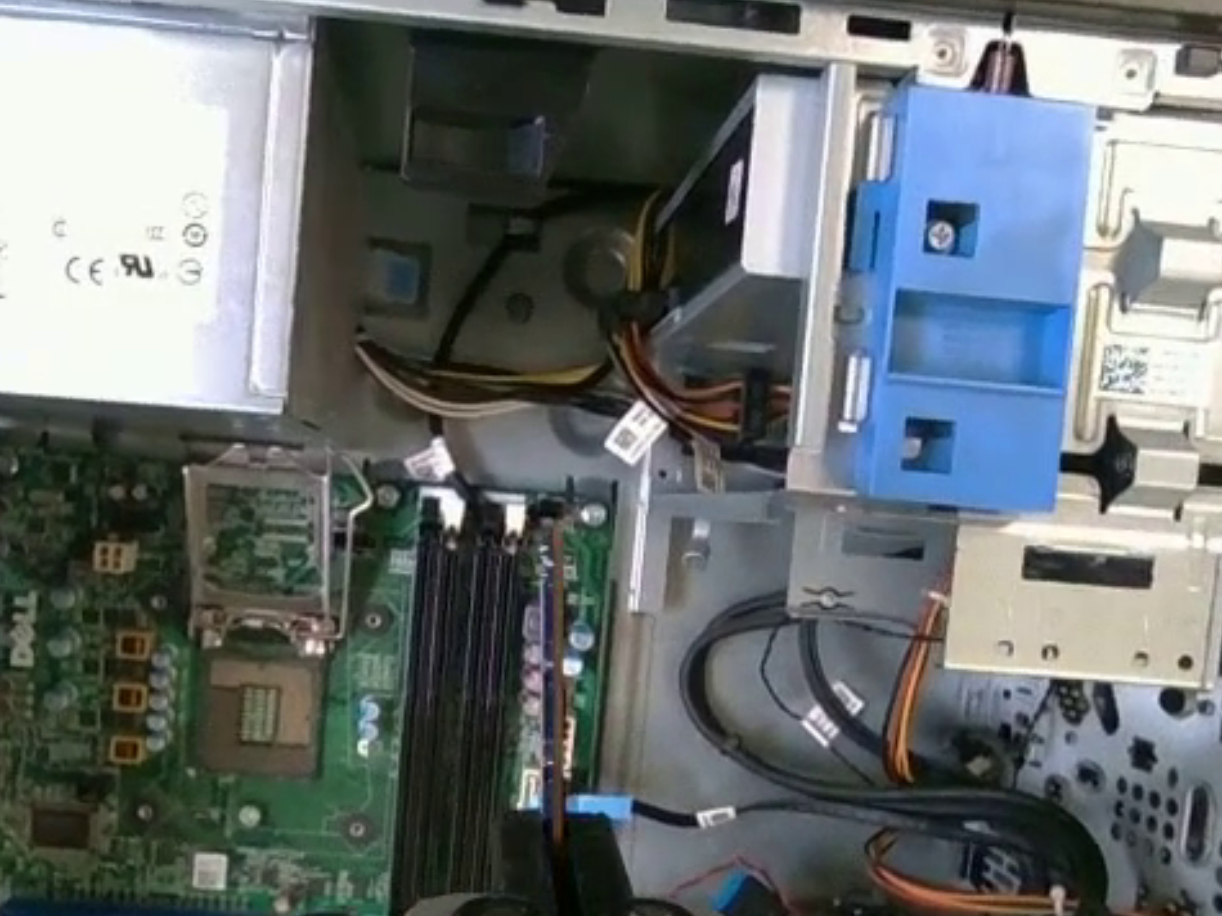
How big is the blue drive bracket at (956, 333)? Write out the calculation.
Real span: about 8.2 cm
Opposite edges: (940, 506), (980, 94)
Span in pixels = sqrt((980 - 940)^2 + (506 - 94)^2) = 414 px
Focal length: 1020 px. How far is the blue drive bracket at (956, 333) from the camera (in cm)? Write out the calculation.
Distance from the camera = focal length * real span / span in pixels = 1020 * 8.2 / 414 = 20.2 cm
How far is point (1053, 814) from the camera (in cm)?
31.4
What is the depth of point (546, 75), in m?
0.207
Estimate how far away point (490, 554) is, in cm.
34.9
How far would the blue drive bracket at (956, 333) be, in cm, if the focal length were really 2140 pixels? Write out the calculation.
Distance from the camera = focal length * real span / span in pixels = 2140 * 8.2 / 414 = 42.4 cm
